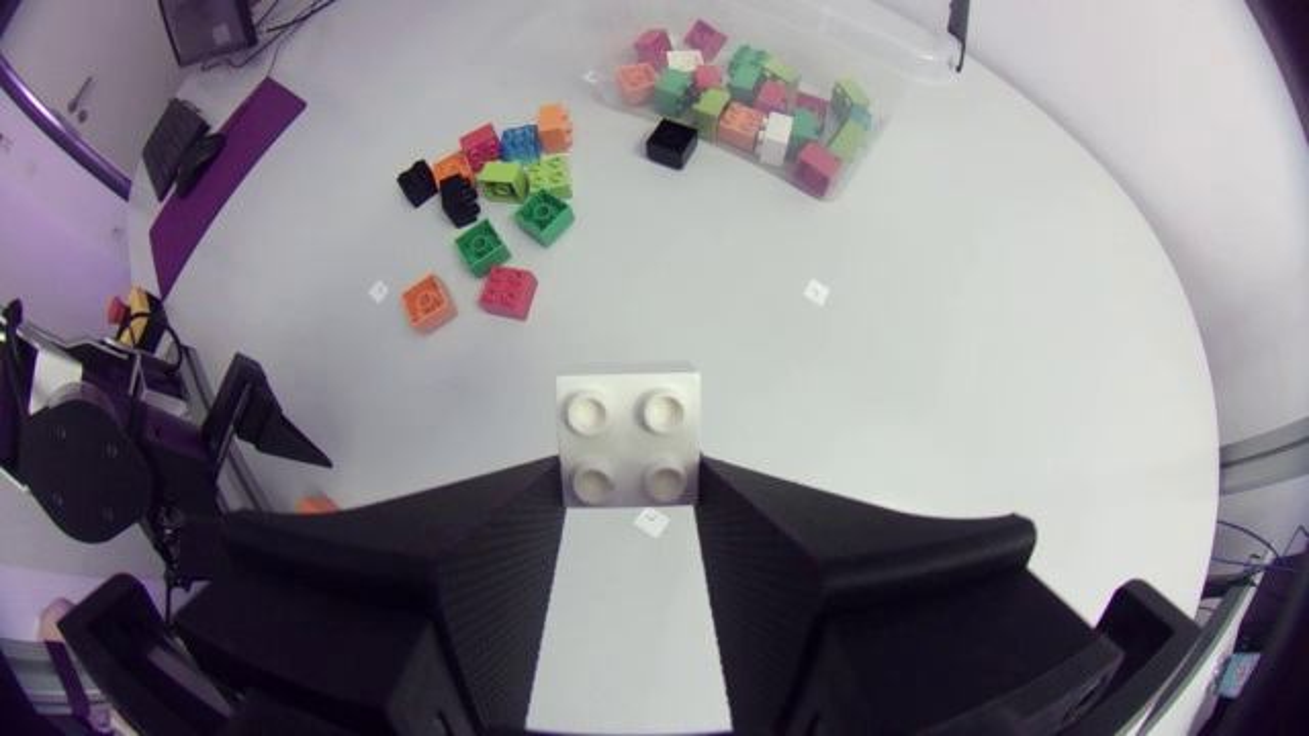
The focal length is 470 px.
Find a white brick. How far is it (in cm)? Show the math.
Location: (637, 438)
Edges: (557, 436), (698, 436)
Size in the image = 698 - 557 = 141 px
Actual size ≈ 3.0 cm
Depth = focal length * actual size / size in the image = 470 * 3.0 / 141 = 10.0 cm
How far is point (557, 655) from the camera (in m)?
0.257
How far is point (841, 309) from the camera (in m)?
0.312
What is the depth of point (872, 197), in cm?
33.9
